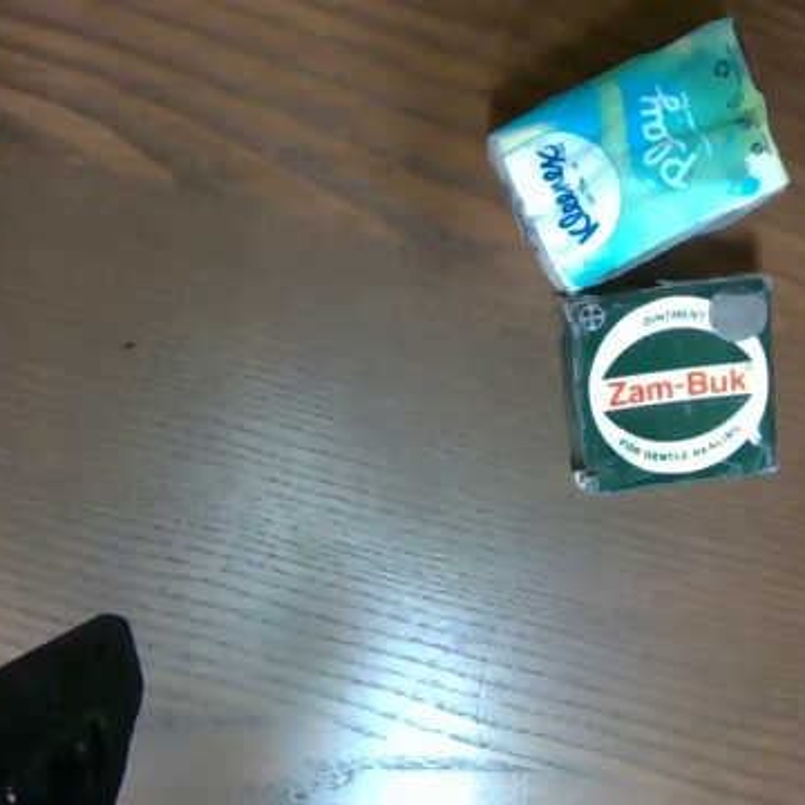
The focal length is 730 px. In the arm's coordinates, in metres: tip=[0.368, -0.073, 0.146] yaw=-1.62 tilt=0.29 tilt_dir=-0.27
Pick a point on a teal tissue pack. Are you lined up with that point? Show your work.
Teal tissue pack: pixel (638, 164)
Going straight down, the gripper lands at: (450, 424)
Gap right in the picture ≈ 0.052 m
Gap up in the picture ≈ 0.081 m
Picture right, in the arm's axes = (cos(yaw), sin(yaw)) = (cos(-1.62), sin(-1.62)) = (-0.049, -0.999)
Picture up, in the arm's axes = (-sin(yaw), cos(yaw)) = (0.999, -0.049)
Move = gap right × picture right + gap up × picture up = 0.052 × (-0.049, -0.999) + 0.081 × (0.999, -0.049) = (0.078, -0.056) m
New position = tip + move = (0.368, -0.073) + (0.078, -0.056) = (0.446, -0.129) m
Length of the move = √(0.078² + (-0.056)²) = 0.096 m
Lined up (within 0.02 m)? 0.096 ≥ 0.02, so no
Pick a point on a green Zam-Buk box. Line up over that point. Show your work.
Green Zam-Buk box: pixel (667, 365)
Going straight down, the gripper lands at: (450, 424)
Gap right in the picture ≈ 0.066 m
Gap up in the picture ≈ 0.023 m
Picture right, in the arm's axes = (cos(yaw), sin(yaw)) = (cos(-1.62), sin(-1.62)) = (-0.049, -0.999)
Picture up, in the arm's axes = (-sin(yaw), cos(yaw)) = (0.999, -0.049)
Move = gap right × picture right + gap up × picture up = 0.066 × (-0.049, -0.999) + 0.023 × (0.999, -0.049) = (0.020, -0.067) m
New position = tip + move = (0.368, -0.073) + (0.020, -0.067) = (0.388, -0.140) m
Length of the move = √(0.020² + (-0.067)²) = 0.070 m
Already lined up (within 0.02 m)? 0.070 ≥ 0.02, so no
